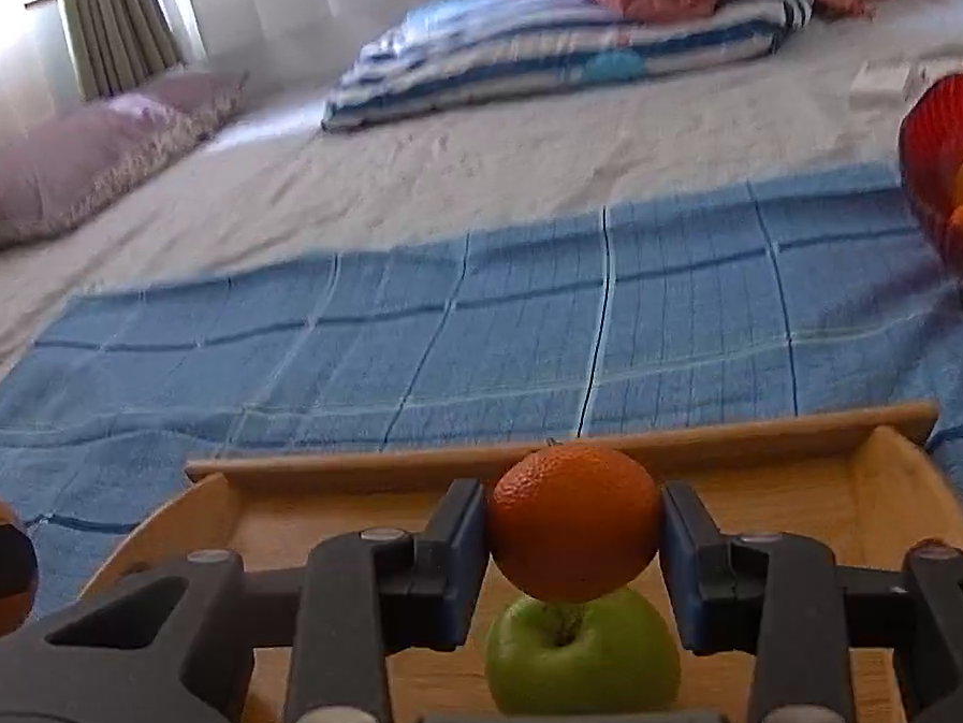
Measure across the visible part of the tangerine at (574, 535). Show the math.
Real size ~ 2.8 cm
Edges: (574, 444), (574, 603)
Apparent size = 603 - 444 = 159 px
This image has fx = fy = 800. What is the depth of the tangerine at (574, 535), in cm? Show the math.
Depth = focal length * real size / apparent size = 800 * 2.8 / 159 = 14.1 cm
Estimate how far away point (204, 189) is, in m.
1.079
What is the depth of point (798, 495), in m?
0.318
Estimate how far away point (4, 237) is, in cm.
112.4
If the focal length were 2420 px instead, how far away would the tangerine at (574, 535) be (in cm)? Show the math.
Depth = focal length * real size / apparent size = 2420 * 2.8 / 159 = 42.6 cm
